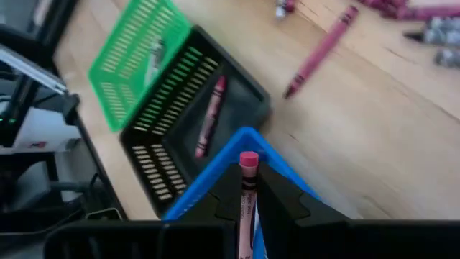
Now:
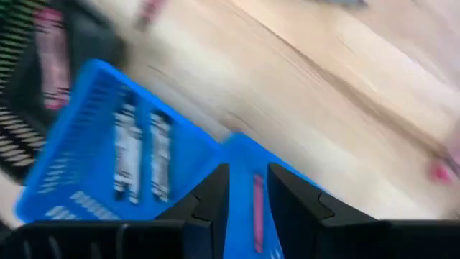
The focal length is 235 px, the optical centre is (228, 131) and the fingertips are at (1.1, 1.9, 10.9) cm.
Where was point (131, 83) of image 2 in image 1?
[267, 146]
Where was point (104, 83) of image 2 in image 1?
[246, 146]
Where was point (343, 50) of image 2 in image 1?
out of view
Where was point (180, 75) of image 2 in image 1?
[308, 140]
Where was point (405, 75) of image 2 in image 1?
out of view
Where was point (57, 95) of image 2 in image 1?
[202, 146]
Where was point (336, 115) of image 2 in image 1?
out of view
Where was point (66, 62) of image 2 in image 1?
[214, 121]
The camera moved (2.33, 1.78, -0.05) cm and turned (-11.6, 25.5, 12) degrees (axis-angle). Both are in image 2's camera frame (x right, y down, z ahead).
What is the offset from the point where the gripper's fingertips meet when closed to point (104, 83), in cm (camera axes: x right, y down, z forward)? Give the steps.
Same point in image 1: (246, 146)
Lens distortion: small
Corrected for the turn = (246, 146) rotated by (11.6, -25.5, -12) degrees = (135, 104)
Disparity in x = 135 - 104 = 31 px
Pixels from centre = 135 - 228 = -93 px
Depth = (focal length · move right - pixels from centre · move ahead) / disparity = (235 · 2.33 - (-93) · (-0.05)) / 31 = (547.55 - 4.65) / 31 = 542.9 / 31 = 17.5 cm
Right of the camera = (x - centre x) · depth / focal length = (104 - 228) · 17.5 / 235 = -9.2 cm
Down from the camera = (y - centre y) · depth / focal length = (83 - 131) · 17.5 / 235 = -3.6 cm
Offset = (right, down, depth) - fingertips = (-9.2, -3.6, 17.5) - (1.1, 1.9, 10.9) = (-10.3, -5.5, 6.6) cm
Between the fingers? no
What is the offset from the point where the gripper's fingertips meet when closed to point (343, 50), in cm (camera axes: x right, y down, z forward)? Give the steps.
Same point in image 1: out of view, so can't triangulate
Depth ≈ 19.3 cm
Right of the camera ≈ 9.6 cm
Down from the camera ≈ -6.8 cm
Offset = (right, down, depth) - fingertips = (9.6, -6.8, 19.3) - (1.1, 1.9, 10.9) = (8.5, -8.7, 8.4) cm
Between the fingers? no
